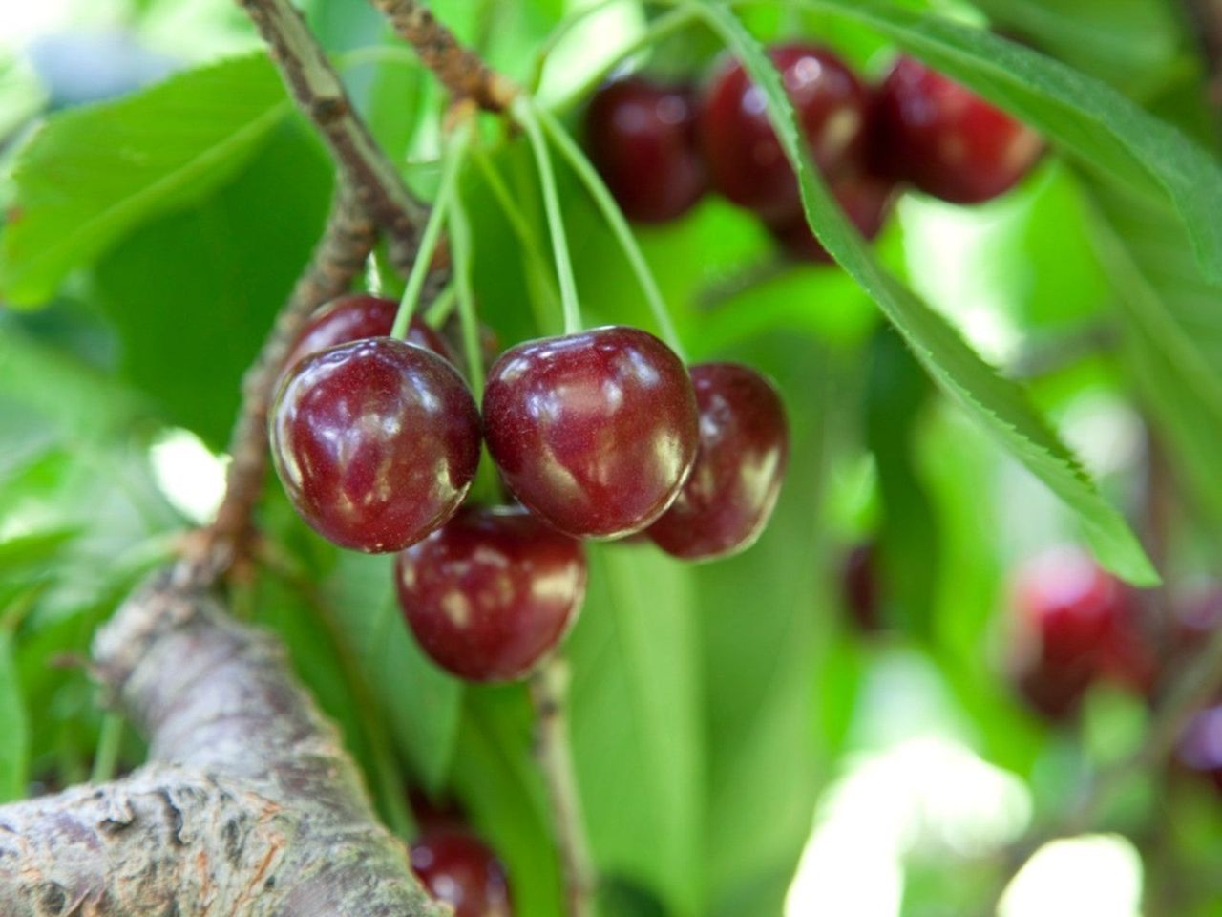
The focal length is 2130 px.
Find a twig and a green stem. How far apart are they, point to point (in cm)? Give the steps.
Twig: pixel (264, 374), depth: about 26.3 cm
Green stem: pixel (615, 225), depth: about 25.8 cm
Offset in the image plane: about 4.7 cm
Depth offset = 26.3 - 25.8 = 0.5 cm
Straight-line distance = sqrt(offset in the image plane^2 + depth offset^2) = sqrt(4.7^2 + 0.5^2) = 4.7 cm
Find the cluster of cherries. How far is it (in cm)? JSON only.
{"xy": [541, 446], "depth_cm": 22.2}
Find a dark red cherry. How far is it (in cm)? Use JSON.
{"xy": [592, 428], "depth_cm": 22.1}
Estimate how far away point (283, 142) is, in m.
0.315
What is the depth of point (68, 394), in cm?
35.5
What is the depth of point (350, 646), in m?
0.310
